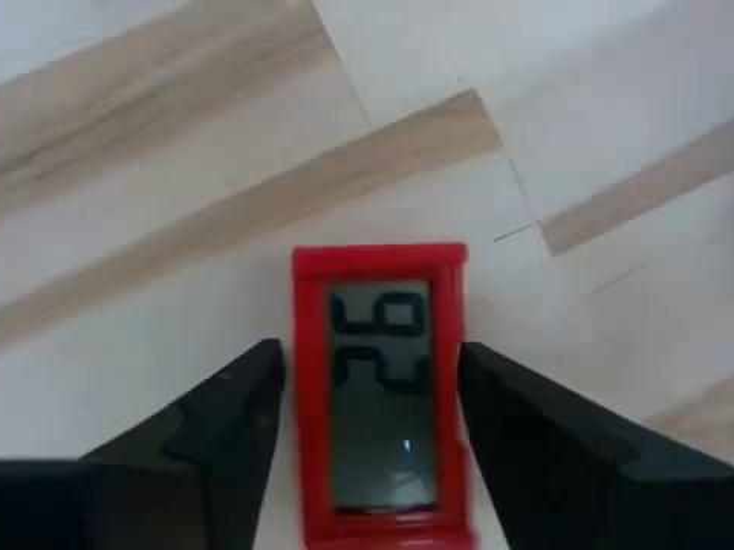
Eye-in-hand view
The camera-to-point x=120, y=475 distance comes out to 0.039 meters.
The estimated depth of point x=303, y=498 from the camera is 0.104 meters.
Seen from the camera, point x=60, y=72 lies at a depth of 0.102 meters.
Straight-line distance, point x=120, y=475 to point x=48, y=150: 0.090 meters.
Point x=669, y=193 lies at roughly 0.122 meters from the camera.
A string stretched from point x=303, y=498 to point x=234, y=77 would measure 0.092 meters.
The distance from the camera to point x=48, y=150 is 0.101 meters.
